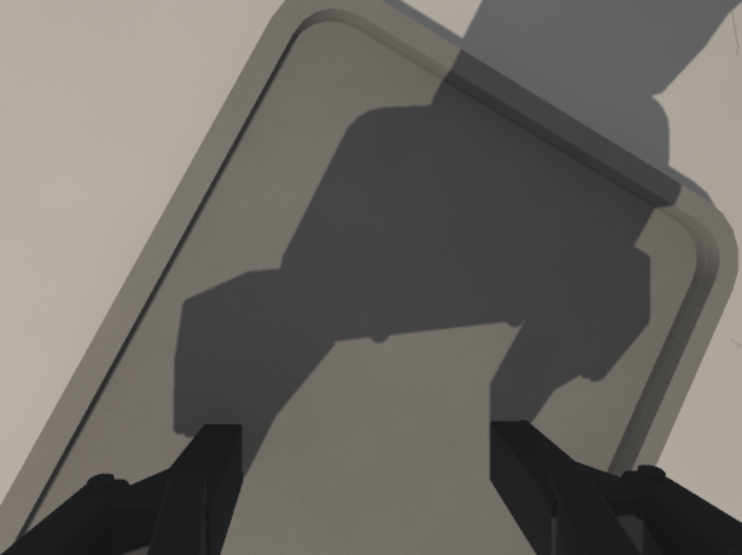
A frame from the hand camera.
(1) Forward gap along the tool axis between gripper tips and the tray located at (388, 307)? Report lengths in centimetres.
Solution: 0.9 cm.
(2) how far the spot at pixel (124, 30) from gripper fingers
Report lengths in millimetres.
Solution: 120 mm.
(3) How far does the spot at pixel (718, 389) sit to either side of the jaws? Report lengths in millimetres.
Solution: Right: 107 mm.
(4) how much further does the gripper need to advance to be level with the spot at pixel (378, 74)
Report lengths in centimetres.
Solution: 1.2 cm.
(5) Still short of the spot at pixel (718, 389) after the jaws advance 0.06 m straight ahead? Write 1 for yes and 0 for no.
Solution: 0
